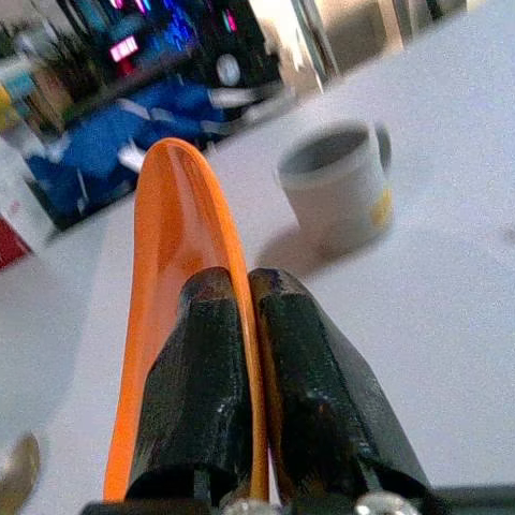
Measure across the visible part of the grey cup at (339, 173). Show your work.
Actual span ≈ 10.0 cm
Edge pixels: (319, 129), (371, 240)
Span in pixels = √((371 − 319)² + (240 − 129)²) = 123 px
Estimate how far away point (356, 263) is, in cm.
33.3
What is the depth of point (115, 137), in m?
0.810
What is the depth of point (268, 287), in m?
0.081
